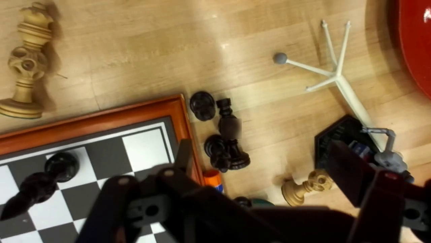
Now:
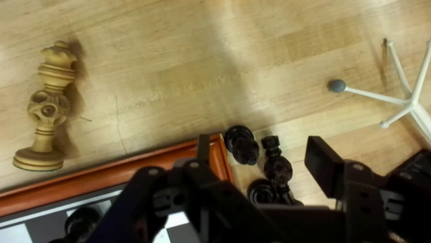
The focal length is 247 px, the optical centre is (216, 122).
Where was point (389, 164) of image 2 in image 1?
[320, 126]
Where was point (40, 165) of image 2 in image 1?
[21, 113]
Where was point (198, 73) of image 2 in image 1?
[163, 41]
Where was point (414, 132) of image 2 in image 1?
[341, 101]
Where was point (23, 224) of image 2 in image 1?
[6, 166]
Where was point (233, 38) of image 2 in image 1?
[195, 11]
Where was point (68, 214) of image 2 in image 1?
[47, 158]
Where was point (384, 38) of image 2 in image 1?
[321, 20]
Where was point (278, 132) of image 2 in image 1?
[231, 95]
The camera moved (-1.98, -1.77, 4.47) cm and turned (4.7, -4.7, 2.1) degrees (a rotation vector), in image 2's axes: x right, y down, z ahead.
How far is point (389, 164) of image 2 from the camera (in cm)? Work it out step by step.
In image 1: (320, 126)
Lens distortion: small
Without the rotation = (320, 126) rotated by (-4.7, 4.7, -2.1) degrees = (346, 143)
Disparity in x = 346 - 389 = -43 px
Pixels from centre = 346 - 216 = 130 px
Depth = (focal length · move right - pixels from centre · move ahead) / disparity = (247 · (-1.98) - 130 · 4.47) / (-43) = (-489.06 - 581.1) / (-43) = -1070.16 / (-43) = 24.9 cm
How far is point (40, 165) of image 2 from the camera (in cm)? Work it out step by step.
In image 1: (21, 113)
Lens distortion: small
Without the rotation = (21, 113) rotated by (-4.7, 4.7, -2.1) degrees = (52, 140)
Disparity in y = 140 - 165 = -25 px
Pixels from centre = 140 - 122 = 18 px
Depth = (focal length · move down - pixels from centre · move ahead) / disparity = (247 · (-1.77) - 18 · 4.47) / (-25) = (-437.19 - 80.46) / (-25) = -517.65 / (-25) = 20.7 cm
